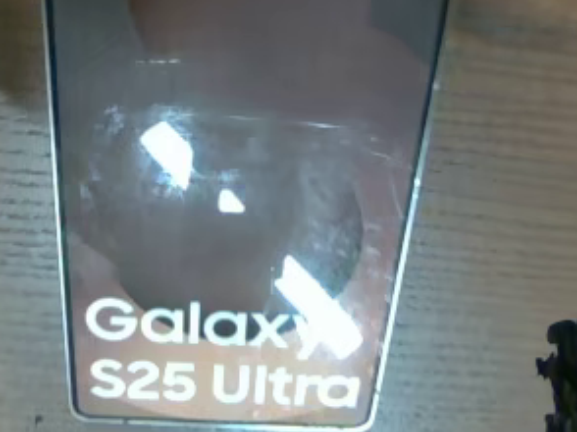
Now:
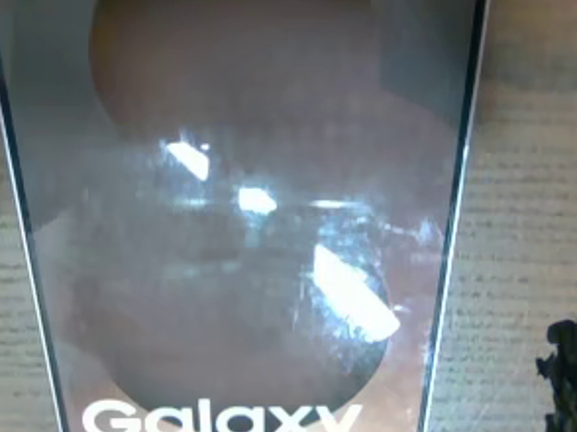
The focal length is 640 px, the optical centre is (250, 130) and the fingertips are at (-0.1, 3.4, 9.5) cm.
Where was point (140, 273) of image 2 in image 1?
[149, 181]
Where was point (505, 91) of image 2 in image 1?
[470, 43]
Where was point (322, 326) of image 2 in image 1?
[304, 238]
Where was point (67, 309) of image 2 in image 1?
[82, 211]
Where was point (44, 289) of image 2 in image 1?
[63, 195]
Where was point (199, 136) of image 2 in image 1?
[213, 58]
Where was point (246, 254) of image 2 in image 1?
[243, 166]
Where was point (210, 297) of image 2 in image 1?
[208, 205]
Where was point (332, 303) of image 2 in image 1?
[314, 217]
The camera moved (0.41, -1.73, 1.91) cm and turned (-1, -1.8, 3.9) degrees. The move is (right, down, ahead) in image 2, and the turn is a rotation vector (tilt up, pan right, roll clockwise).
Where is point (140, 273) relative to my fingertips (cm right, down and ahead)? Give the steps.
In image 1: (149, 181)
Lens distortion: small
Without the rotation = (149, 181) rotated by (1, 1.8, -3.9) degrees = (173, 176)
Disparity in y = 176 − 273 = -97 px
Pixels from centre = 176 − 130 = 46 px
Depth = (focal length × move down − pixels from centre × move ahead) ÷ disparity = (640 × (-1.73) − 46 × 1.91) ÷ (-97) = (-1107.2 − 87.86) ÷ (-97) = -1195.06 ÷ (-97) = 12.3 cm
Right of the camera = (x − centre x) × depth ÷ focal length = (140 − 250) × 12.3 ÷ 640 = -2.1 cm
Down from the camera = (y − centre y) × depth ÷ focal length = (273 − 130) × 12.3 ÷ 640 = 2.7 cm
Offset = (right, down, depth) − fingertips = (-2.1, 2.7, 12.3) − (-0.1, 3.4, 9.5) = (-2.0, -0.7, 2.8) cm
Between the fingers? no
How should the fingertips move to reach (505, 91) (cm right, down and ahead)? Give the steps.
In image 1: (470, 43)
Lens distortion: small
Without the rotation = (470, 43) rotated by (1, 1.8, -3.9) degrees = (486, 15)
Disparity in y = 15 − 91 = -76 px
Pixels from centre = 15 − 130 = -115 px
Depth = (focal length × move down − pixels from centre × move ahead) ÷ disparity = (640 × (-1.73) − (-115) × 1.91) ÷ (-76) = (-1107.2 − (-219.65)) ÷ (-76) = -887.55 ÷ (-76) = 11.7 cm
Right of the camera = (x − centre x) × depth ÷ focal length = (505 − 250) × 11.7 ÷ 640 = 4.7 cm
Down from the camera = (y − centre y) × depth ÷ focal length = (91 − 130) × 11.7 ÷ 640 = -0.7 cm
Offset = (right, down, depth) − fingertips = (4.7, -0.7, 11.7) − (-0.1, 3.4, 9.5) = (4.8, -4.1, 2.2) cm
Between the fingers? no
